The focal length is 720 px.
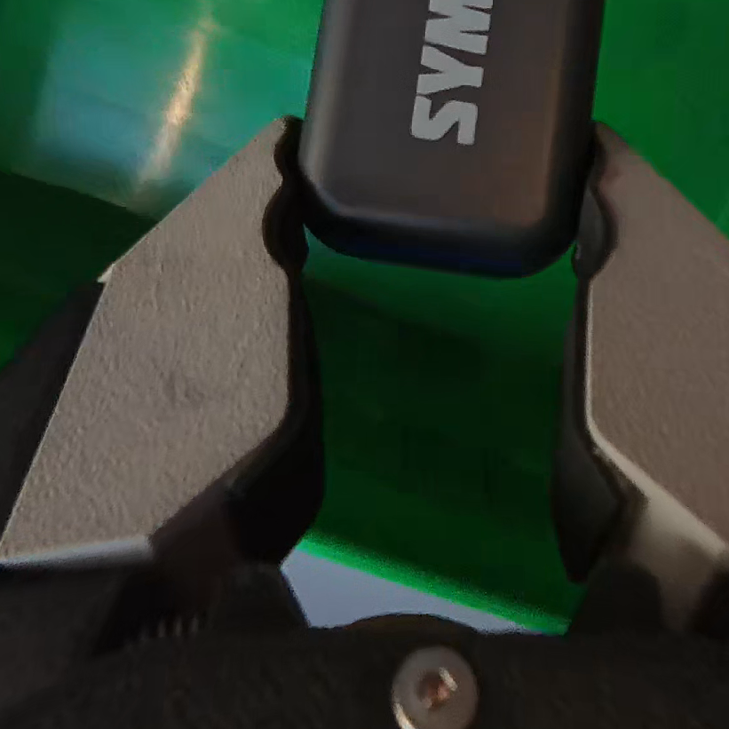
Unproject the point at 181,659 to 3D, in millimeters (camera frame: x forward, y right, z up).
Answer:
(60, -13, -20)

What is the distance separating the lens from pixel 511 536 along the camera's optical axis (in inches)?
7.43

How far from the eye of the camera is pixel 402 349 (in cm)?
24.2

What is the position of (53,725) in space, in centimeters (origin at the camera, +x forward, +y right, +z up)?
(5.8, -2.0, -2.3)

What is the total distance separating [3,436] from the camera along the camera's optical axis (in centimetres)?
8.0

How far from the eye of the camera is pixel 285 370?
0.08m

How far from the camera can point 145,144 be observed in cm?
23.4

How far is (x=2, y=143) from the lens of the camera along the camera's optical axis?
0.775 ft

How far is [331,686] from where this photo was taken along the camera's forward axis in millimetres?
57

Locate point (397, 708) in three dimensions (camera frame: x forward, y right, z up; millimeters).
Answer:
(57, 3, -23)

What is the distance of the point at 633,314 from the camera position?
85mm

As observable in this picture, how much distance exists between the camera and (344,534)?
173 mm
